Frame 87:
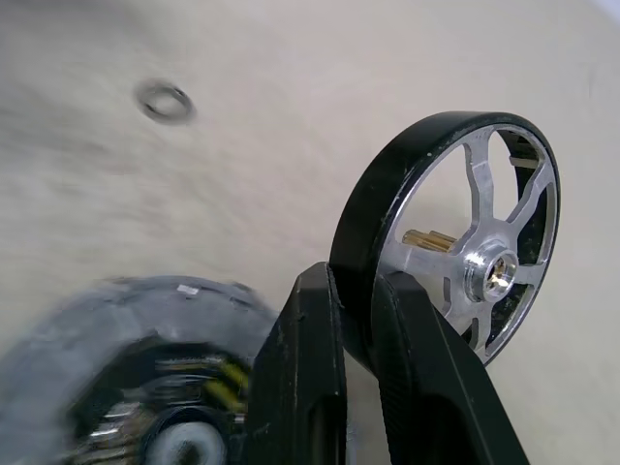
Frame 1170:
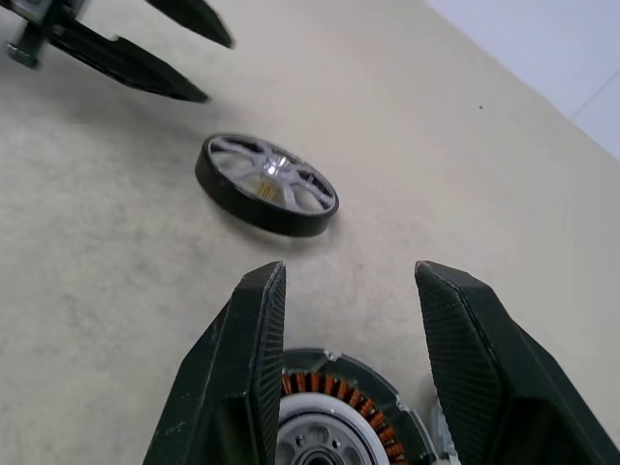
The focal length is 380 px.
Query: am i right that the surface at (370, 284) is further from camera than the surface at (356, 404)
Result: Yes
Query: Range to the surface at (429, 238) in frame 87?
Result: 10.5 centimeters
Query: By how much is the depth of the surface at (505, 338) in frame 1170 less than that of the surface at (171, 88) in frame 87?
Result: 10.6 centimeters
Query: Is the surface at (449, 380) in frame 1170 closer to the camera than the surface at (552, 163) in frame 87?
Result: Yes
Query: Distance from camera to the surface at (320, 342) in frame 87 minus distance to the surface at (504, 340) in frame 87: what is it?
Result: -6.6 centimeters
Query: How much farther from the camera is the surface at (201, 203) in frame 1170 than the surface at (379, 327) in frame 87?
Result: 13.3 centimeters
